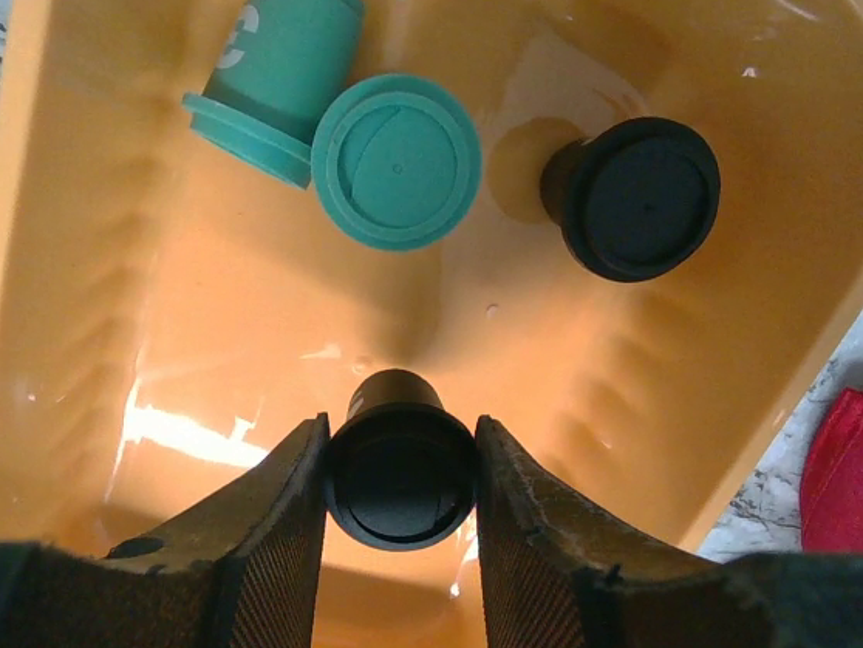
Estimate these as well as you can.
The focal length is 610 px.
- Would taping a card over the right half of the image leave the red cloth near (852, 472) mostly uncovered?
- No
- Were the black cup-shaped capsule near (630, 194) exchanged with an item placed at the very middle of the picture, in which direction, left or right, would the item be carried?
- Right
